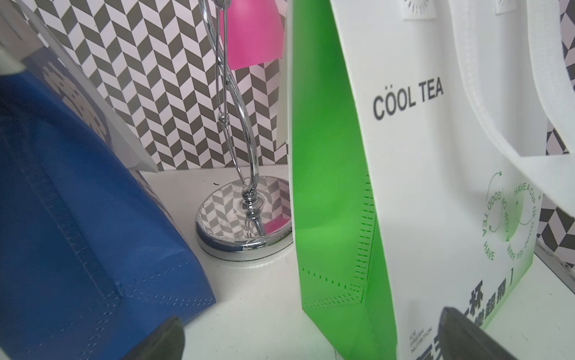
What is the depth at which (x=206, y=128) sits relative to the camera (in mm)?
452

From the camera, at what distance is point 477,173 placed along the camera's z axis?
14.2cm

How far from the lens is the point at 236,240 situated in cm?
30.3

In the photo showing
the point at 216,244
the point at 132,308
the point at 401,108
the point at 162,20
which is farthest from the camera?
the point at 162,20

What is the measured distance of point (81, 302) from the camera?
170mm

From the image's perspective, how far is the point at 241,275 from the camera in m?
0.28

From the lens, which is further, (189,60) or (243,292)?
(189,60)

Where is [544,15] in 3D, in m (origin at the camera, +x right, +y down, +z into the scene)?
(0.146, -0.087, 0.140)

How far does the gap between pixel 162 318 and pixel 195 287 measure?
3.3 cm

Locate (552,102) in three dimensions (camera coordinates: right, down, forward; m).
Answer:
(0.150, -0.041, 0.140)

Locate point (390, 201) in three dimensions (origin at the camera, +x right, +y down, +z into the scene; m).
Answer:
(0.041, 0.008, 0.099)

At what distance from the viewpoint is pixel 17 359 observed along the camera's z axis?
148 millimetres

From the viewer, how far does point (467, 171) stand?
0.14 m

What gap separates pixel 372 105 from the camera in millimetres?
91

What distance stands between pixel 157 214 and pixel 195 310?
98 millimetres

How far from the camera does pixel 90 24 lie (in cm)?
38.1

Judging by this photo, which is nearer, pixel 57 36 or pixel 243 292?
pixel 243 292

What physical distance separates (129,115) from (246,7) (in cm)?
29.0

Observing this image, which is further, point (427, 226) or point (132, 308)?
point (132, 308)

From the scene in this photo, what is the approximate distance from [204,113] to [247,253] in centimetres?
25.8

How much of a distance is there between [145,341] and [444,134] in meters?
0.14

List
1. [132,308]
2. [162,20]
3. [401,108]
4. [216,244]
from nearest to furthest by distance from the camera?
[401,108] < [132,308] < [216,244] < [162,20]
